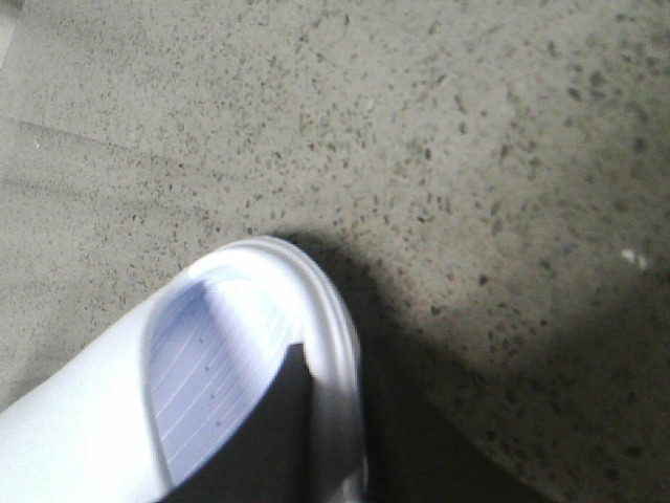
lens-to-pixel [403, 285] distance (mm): 129
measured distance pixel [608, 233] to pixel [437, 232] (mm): 38
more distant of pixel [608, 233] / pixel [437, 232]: pixel [437, 232]
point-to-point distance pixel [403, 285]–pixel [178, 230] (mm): 109
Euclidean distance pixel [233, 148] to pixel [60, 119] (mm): 169
